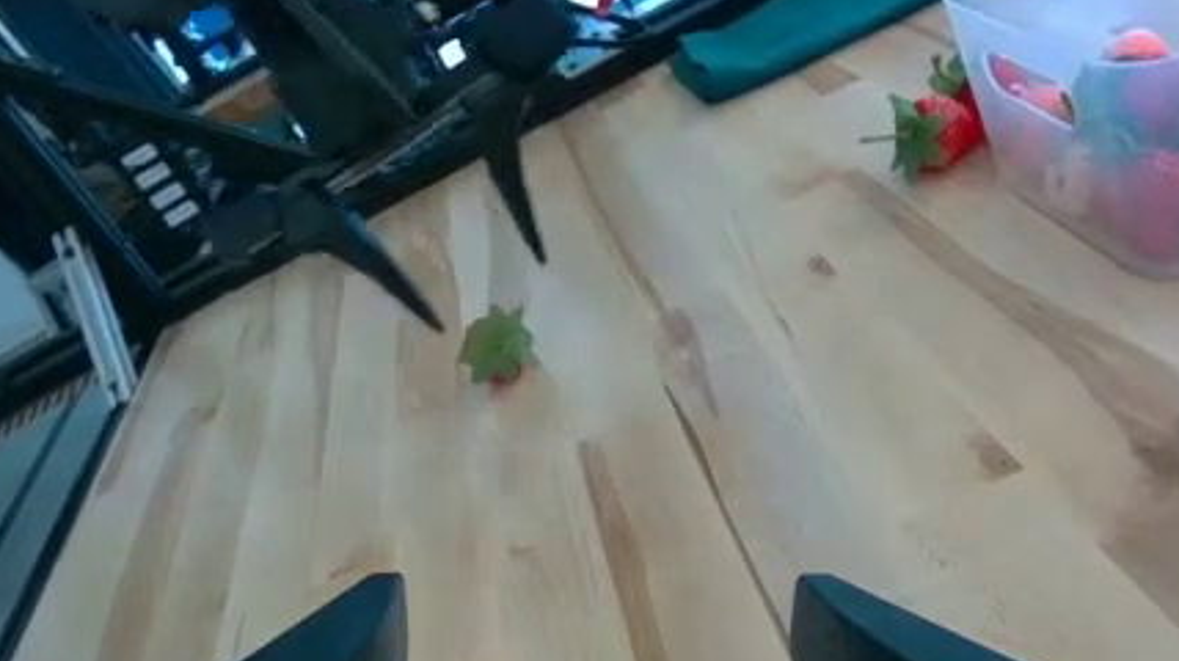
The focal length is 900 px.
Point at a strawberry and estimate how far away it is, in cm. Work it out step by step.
Position in the image: (937, 130)
Edges: (893, 114), (959, 158)
Span in the image = sqrt((959 - 893)**2 + (158 - 114)**2) = 79 px
True span ~ 3.6 cm
Distance from the camera = focal length * true span / span in the image = 900 * 3.6 / 79 = 41.0 cm
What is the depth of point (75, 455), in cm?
64.1
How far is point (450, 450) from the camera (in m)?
0.418
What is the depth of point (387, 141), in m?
0.388
